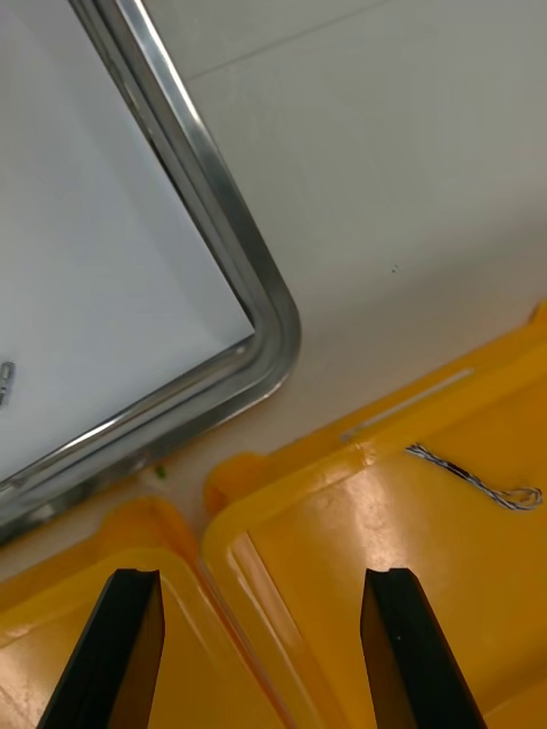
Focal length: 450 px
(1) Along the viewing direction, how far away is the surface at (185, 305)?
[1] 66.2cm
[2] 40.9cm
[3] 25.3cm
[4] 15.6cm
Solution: 3
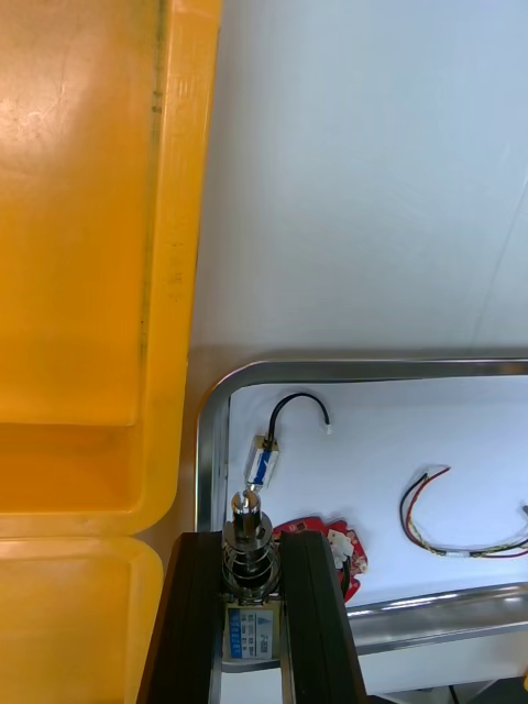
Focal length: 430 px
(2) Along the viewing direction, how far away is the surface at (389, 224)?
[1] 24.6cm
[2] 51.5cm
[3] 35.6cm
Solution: 1
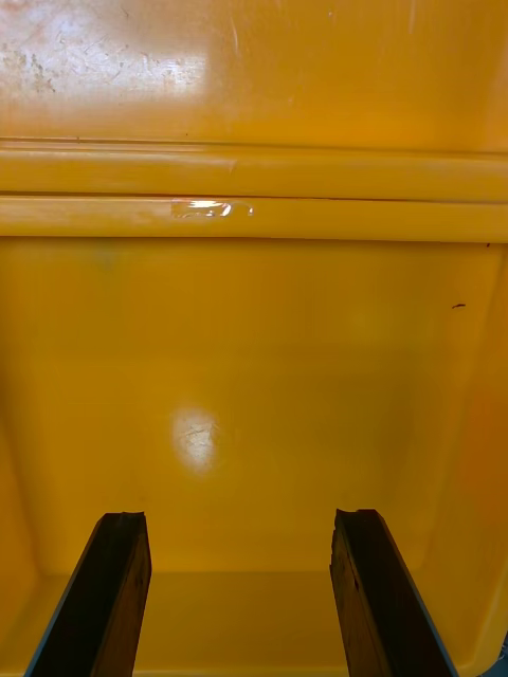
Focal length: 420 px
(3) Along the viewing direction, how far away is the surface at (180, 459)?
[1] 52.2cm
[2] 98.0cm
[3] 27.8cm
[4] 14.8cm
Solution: 3
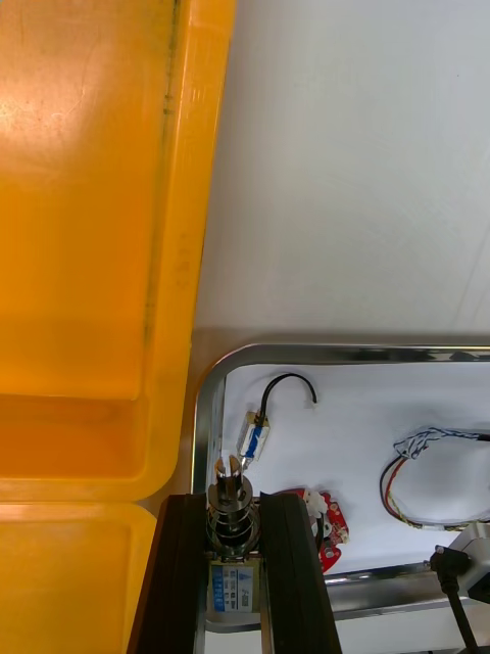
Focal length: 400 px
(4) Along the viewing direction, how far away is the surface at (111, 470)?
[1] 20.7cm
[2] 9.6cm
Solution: 1
